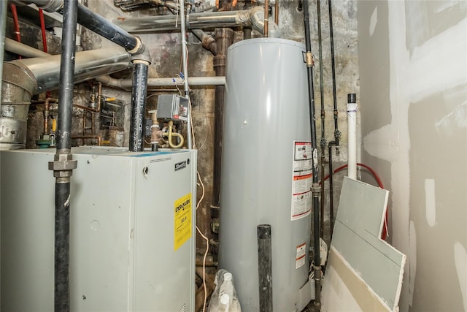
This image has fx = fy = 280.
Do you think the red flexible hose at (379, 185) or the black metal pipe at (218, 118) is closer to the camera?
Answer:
The red flexible hose.
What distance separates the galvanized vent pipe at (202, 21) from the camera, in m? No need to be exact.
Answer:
~1.88 metres.
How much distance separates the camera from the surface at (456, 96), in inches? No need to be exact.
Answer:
~43 inches.
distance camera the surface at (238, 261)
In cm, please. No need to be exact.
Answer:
~145 centimetres.
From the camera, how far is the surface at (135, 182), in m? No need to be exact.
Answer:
~0.95 metres.
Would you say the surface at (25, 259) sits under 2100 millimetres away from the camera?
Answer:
Yep.
